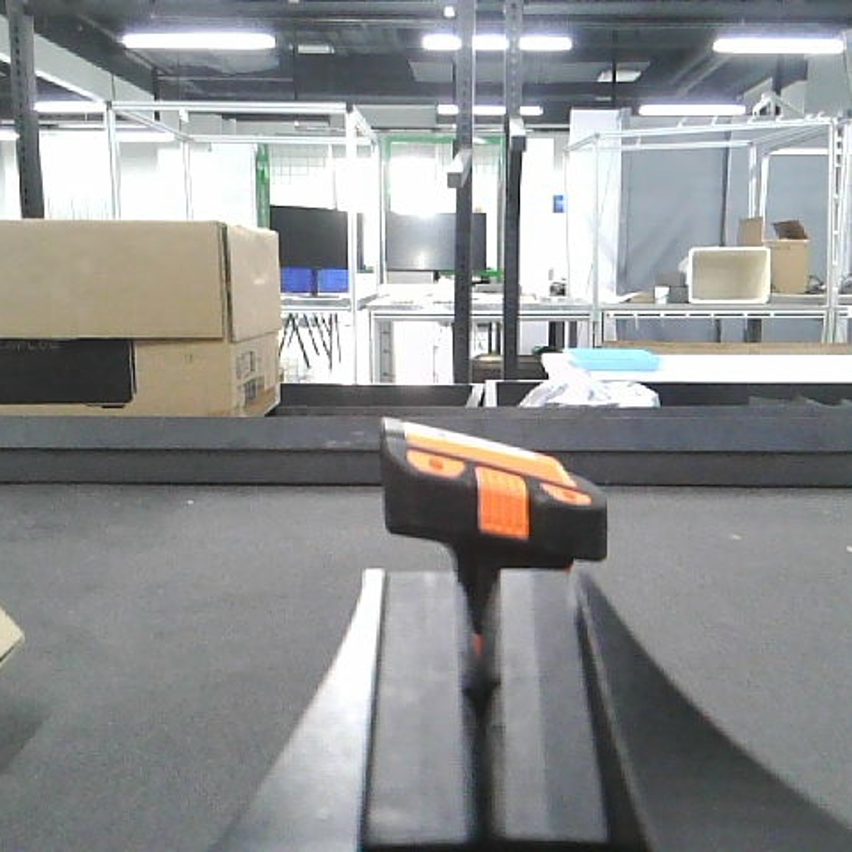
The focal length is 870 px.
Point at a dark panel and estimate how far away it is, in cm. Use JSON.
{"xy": [25, 373], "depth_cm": 101.5}
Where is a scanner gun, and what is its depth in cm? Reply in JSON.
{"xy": [494, 494], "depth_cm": 34.5}
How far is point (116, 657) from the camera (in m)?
0.580
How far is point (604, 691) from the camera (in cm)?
8.9
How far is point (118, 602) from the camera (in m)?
0.668
